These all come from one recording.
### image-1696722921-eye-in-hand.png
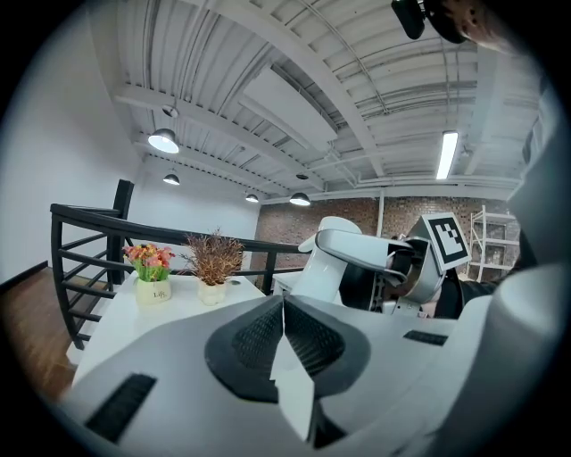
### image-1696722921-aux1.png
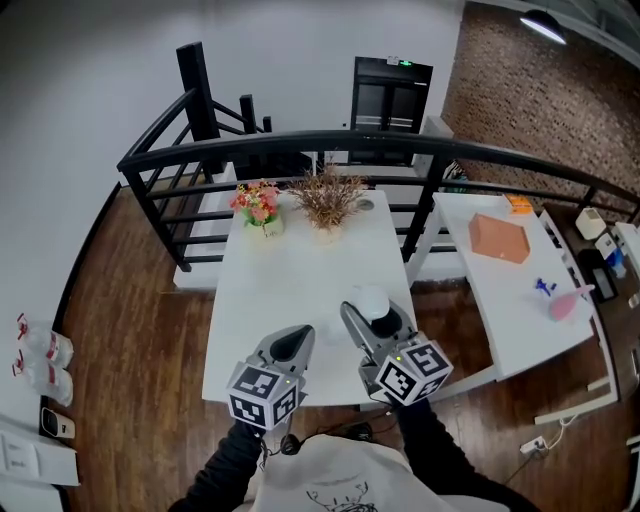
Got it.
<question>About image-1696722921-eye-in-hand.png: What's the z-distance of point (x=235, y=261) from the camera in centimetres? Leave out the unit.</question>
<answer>47.1</answer>
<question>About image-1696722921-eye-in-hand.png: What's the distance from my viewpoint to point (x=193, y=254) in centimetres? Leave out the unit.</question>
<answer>42.0</answer>
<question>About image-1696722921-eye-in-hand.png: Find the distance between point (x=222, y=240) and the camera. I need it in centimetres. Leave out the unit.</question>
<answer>45.2</answer>
